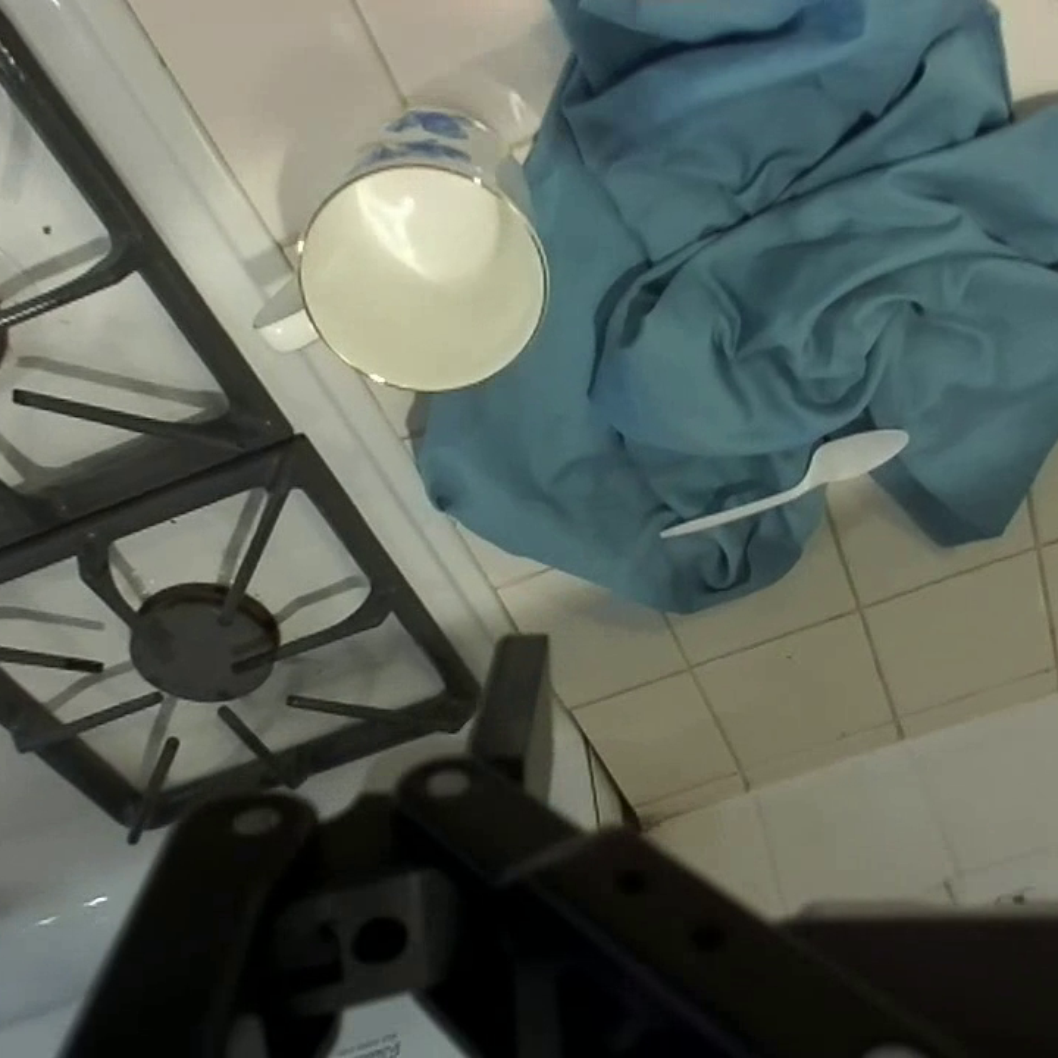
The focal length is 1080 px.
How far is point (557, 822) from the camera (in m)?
0.108
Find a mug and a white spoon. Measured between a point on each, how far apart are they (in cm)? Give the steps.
Mug: at (423, 281), depth ≈ 40.2 cm
White spoon: at (848, 457), depth ≈ 53.4 cm
Offset in the image plane ≈ 19.2 cm
Depth offset = 53.4 - 40.2 = 13.2 cm
Straight-line distance = √(offset in the image plane² + depth offset²) = √(19.2² + 13.2²) = 23.3 cm
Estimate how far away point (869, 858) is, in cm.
69.1
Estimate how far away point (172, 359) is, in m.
0.536
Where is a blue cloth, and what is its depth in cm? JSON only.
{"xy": [842, 247], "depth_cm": 46.3}
